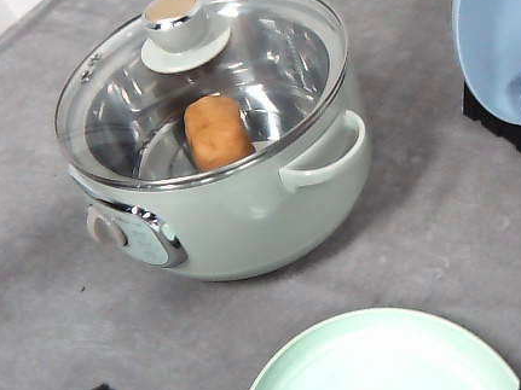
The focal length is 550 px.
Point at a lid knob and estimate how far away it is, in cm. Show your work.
Location: (186, 36)
Endpoints: (146, 31), (229, 31)
Size in pixels = 229 - 146 = 83 px
Actual size ~ 5.9 cm
Depth = focal length * actual size / size in pixels = 550 * 5.9 / 83 = 39.1 cm
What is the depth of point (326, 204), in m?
0.42
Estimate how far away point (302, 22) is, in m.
0.47
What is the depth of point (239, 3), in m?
0.48
